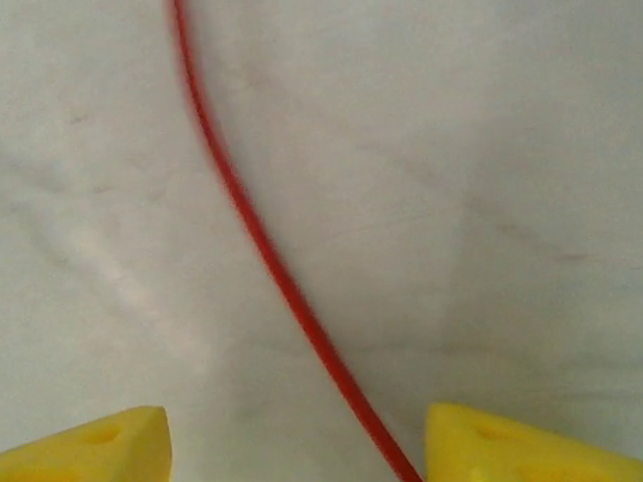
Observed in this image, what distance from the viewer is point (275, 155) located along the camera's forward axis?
0.319 feet

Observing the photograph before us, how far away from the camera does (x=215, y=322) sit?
0.103 meters

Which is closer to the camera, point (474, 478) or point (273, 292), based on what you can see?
point (474, 478)

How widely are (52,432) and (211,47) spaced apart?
0.086 metres

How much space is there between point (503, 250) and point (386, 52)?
1.47 inches

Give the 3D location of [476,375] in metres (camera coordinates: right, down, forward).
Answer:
(0.025, 0.022, 0.093)

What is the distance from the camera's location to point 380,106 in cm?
9.2

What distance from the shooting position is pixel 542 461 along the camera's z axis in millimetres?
74

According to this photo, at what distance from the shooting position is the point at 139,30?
10.1cm

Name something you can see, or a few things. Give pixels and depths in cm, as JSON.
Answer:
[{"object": "table", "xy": [546, 99], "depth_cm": 8.7}]

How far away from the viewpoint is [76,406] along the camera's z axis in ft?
0.367

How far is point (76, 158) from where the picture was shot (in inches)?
4.20

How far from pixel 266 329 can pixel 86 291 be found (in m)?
0.039

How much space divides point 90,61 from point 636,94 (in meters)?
0.095

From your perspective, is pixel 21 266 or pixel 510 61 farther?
pixel 21 266

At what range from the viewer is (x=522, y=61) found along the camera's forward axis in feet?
0.285

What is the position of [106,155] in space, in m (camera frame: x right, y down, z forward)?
(-0.042, -0.017, 0.105)
